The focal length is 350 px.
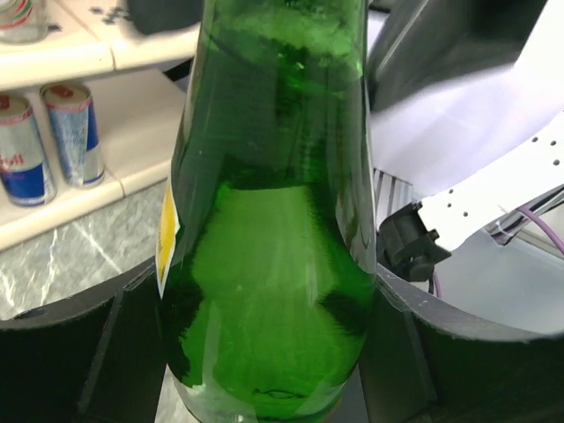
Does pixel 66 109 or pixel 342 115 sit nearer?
pixel 342 115

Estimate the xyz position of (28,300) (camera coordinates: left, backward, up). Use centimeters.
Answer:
(28.5, -38.5, -9.8)

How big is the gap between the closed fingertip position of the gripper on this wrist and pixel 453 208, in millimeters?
346

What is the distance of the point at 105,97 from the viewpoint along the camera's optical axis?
60.2cm

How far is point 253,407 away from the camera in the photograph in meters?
0.092

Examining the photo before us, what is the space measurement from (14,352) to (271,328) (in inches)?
1.90

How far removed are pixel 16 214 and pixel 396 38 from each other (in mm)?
490

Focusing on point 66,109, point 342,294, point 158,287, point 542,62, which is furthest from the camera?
point 542,62

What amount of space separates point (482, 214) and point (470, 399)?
39.9 centimetres

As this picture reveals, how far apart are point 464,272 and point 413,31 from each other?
65.0cm

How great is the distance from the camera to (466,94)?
604 mm

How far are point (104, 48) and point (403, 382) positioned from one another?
391mm

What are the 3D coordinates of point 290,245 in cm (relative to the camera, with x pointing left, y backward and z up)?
(-0.2, -7.4, -0.7)

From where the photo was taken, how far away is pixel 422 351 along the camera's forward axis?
0.070m

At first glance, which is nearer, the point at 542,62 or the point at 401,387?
the point at 401,387

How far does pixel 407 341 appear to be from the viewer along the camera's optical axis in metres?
0.078

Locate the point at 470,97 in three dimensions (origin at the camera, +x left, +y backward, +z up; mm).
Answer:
(-336, -606, 206)

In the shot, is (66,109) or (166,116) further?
(166,116)

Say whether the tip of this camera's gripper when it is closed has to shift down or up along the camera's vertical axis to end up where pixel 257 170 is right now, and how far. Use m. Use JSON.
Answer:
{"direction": "up", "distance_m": 0.026}

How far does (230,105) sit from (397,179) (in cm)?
74.4

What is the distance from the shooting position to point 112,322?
0.272 feet

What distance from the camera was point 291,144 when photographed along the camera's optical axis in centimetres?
6.7

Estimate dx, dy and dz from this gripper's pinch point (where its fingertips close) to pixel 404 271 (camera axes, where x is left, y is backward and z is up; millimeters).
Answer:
(-168, -301, -58)

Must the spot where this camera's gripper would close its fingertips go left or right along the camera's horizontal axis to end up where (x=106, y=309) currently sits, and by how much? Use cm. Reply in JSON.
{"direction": "left", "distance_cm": 3.6}

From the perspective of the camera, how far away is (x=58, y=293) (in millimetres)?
399

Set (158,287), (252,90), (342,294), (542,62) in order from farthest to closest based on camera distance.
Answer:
(542,62)
(158,287)
(342,294)
(252,90)

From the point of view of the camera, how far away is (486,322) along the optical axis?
7.4 centimetres
